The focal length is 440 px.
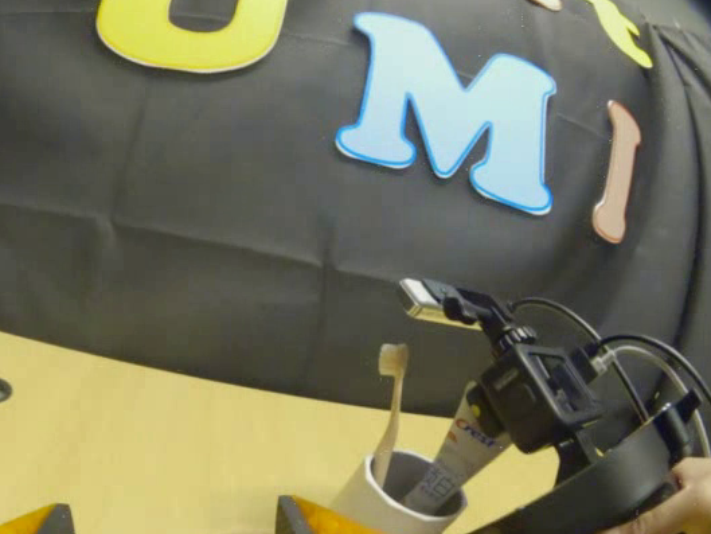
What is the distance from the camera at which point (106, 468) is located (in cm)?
32.3

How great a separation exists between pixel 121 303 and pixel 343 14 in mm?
738

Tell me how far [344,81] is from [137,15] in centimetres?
39.0

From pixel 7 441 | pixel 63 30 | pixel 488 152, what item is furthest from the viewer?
pixel 488 152

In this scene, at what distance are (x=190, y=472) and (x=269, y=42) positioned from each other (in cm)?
76.1

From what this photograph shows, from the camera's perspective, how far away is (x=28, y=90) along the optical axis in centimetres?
53.3

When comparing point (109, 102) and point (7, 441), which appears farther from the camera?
point (109, 102)

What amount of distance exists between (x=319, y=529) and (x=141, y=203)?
644 mm

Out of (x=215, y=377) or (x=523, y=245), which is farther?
(x=523, y=245)

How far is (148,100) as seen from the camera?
609 millimetres

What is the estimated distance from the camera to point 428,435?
0.680 meters

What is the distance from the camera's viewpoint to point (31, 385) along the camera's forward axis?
0.401 m

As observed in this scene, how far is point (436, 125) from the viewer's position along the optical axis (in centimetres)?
76.0

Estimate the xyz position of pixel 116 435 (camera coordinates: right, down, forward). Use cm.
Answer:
(-25.1, 21.3, 38.4)

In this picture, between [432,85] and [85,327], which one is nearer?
[85,327]

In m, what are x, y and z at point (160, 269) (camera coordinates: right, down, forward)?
(-0.311, 0.002, 0.642)

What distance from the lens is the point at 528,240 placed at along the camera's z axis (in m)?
0.838

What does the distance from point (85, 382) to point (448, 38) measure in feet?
3.138

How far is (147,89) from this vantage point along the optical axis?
0.606 m

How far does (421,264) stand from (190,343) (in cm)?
43.9

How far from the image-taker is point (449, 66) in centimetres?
76.2

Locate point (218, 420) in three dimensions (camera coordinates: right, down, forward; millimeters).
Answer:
(-168, 227, 507)

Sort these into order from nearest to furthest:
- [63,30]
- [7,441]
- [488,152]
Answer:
1. [7,441]
2. [63,30]
3. [488,152]
